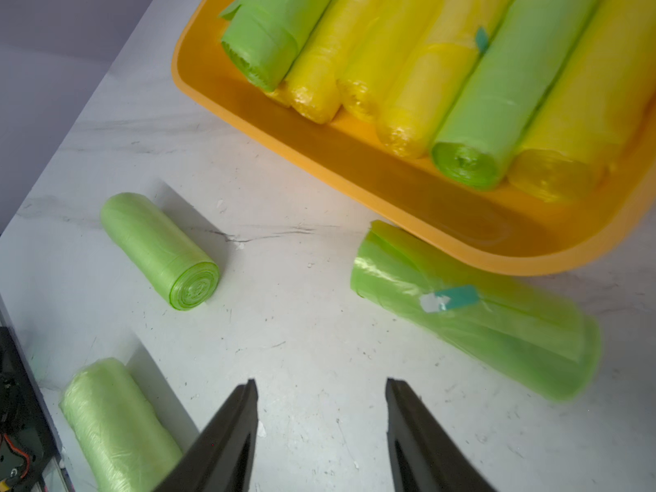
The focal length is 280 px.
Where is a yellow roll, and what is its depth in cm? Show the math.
Location: (434, 74)
Endpoints: (411, 53), (463, 83)
Size in pixels = sqrt((463 - 411)**2 + (83 - 53)**2) = 60 px
True size ~ 4.1 cm
Depth = focal length * true size / size in pixels = 280 * 4.1 / 60 = 19.1 cm
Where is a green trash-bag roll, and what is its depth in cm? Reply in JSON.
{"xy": [130, 449], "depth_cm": 21.2}
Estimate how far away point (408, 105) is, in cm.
18.7
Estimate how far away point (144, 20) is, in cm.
43.7
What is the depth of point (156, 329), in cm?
28.2
